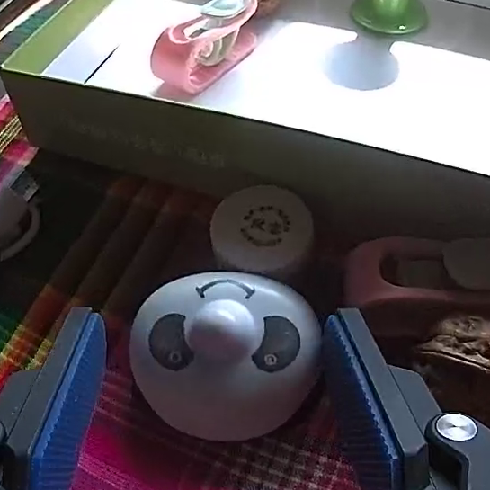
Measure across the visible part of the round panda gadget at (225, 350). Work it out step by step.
Real size ~ 3.9 cm
Opposite edges: (225, 271), (225, 441)
Size in pixels = 441 - 271 = 170 px
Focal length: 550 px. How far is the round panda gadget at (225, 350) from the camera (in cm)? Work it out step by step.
Distance from the camera = focal length * real size / size in pixels = 550 * 3.9 / 170 = 12.6 cm
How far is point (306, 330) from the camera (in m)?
0.119
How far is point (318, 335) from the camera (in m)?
0.121
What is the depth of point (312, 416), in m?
0.123
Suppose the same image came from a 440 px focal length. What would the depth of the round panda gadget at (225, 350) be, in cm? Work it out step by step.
Distance from the camera = focal length * real size / size in pixels = 440 * 3.9 / 170 = 10.1 cm
